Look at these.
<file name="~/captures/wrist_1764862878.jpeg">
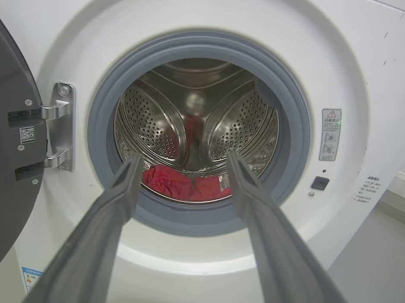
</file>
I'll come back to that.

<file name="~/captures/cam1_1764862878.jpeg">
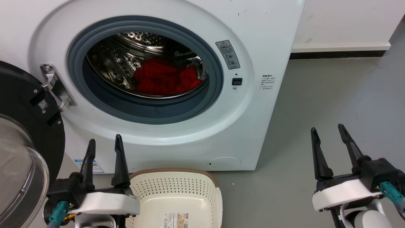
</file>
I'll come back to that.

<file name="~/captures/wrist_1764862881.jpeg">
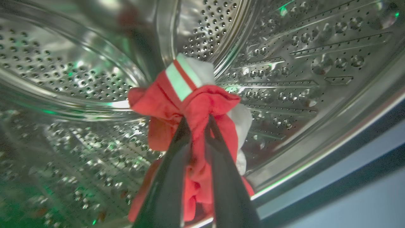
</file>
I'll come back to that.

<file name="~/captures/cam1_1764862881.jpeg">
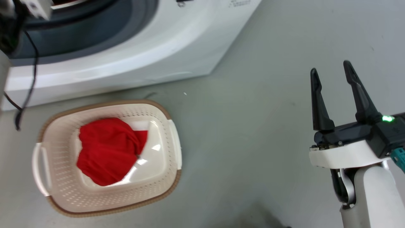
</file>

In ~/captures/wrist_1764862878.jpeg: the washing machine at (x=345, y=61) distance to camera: 26.9 cm
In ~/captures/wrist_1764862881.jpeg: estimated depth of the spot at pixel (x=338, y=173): 13.6 cm
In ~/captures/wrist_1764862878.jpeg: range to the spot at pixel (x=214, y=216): 41.6 cm
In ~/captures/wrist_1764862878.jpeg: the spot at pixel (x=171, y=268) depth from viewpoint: 42.2 cm
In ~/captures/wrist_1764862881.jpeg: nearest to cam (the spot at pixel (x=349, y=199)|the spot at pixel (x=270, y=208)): the spot at pixel (x=349, y=199)
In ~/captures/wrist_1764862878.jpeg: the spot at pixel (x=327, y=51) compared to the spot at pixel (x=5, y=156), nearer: the spot at pixel (x=5, y=156)
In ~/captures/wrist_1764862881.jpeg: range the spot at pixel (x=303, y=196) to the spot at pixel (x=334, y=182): 3.2 cm
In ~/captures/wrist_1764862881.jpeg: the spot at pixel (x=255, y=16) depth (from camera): 32.5 cm
